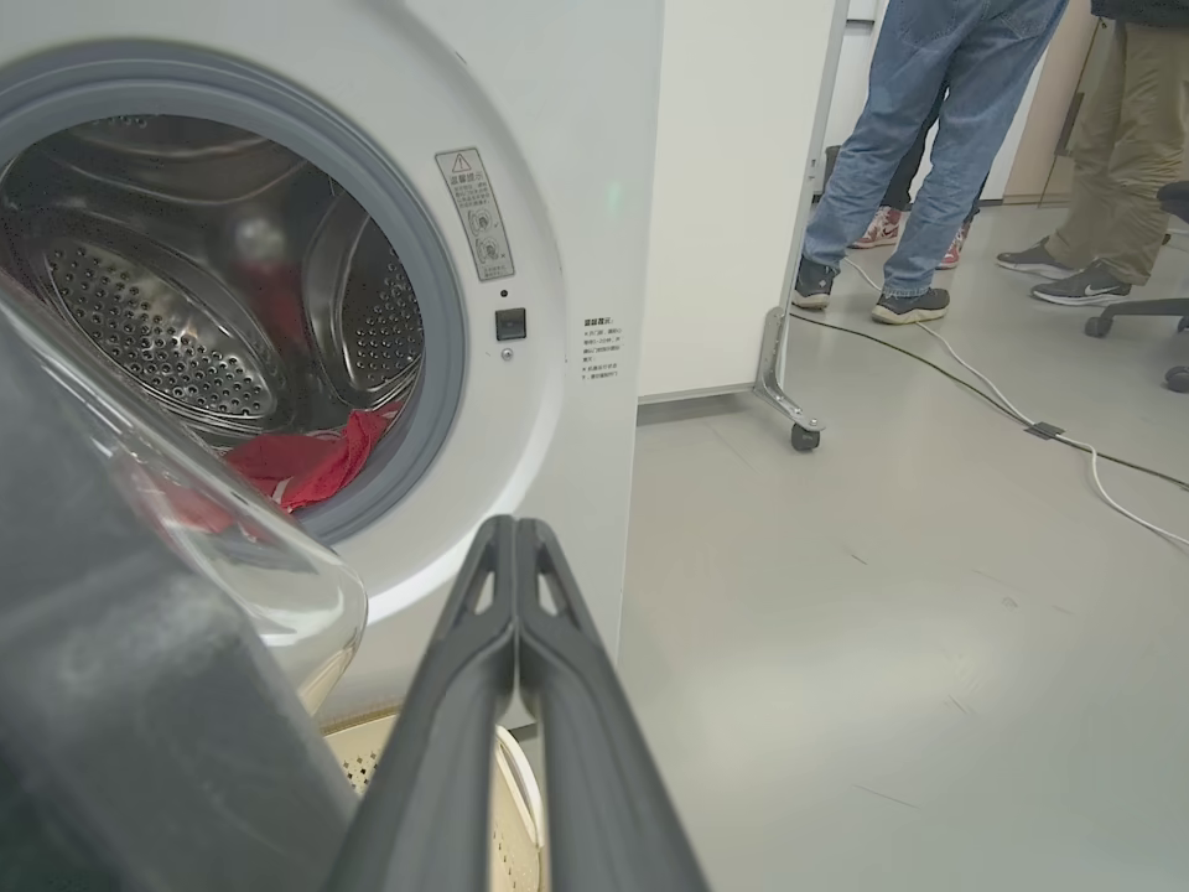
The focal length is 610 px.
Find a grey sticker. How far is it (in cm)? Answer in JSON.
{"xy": [477, 213], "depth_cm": 36.3}
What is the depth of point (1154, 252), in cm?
175.0
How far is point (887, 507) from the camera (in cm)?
99.3
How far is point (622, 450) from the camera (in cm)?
46.6
